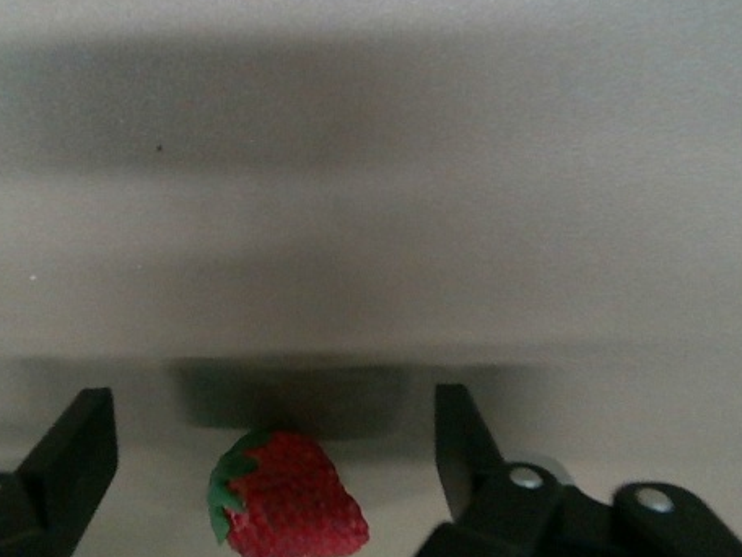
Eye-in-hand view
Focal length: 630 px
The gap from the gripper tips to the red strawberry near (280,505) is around 2.1 cm.
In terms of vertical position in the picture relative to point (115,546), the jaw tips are further up.
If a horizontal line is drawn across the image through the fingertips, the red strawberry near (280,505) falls below it.
